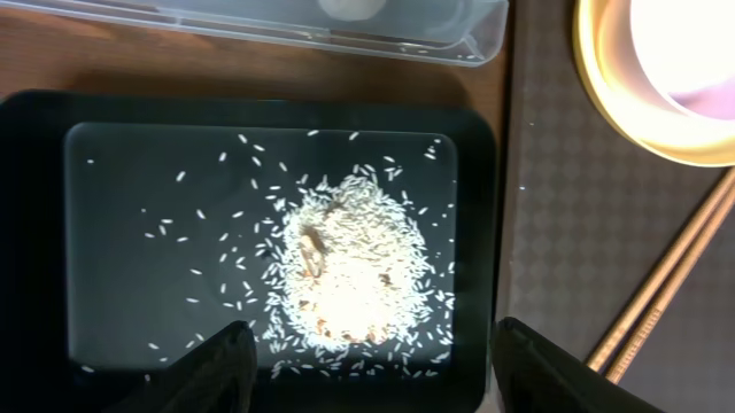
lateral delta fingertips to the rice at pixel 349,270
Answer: 1.3 cm to the left
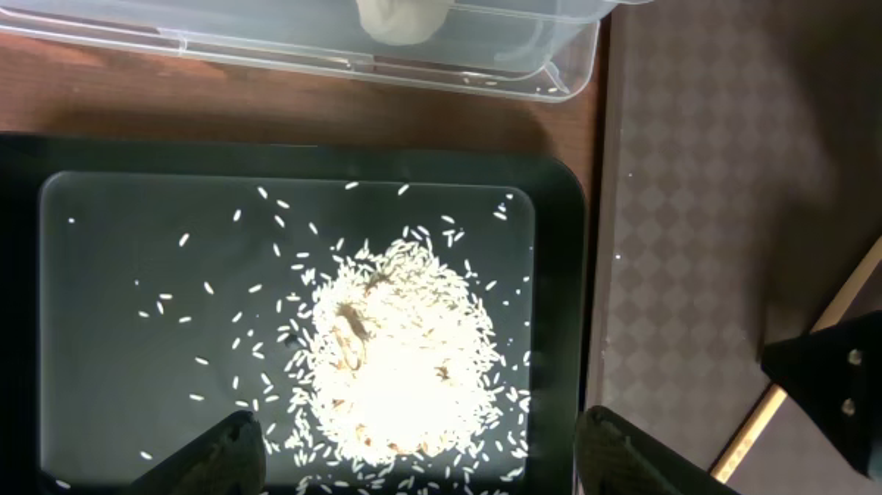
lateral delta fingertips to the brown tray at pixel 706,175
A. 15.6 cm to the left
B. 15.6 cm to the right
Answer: B. 15.6 cm to the right
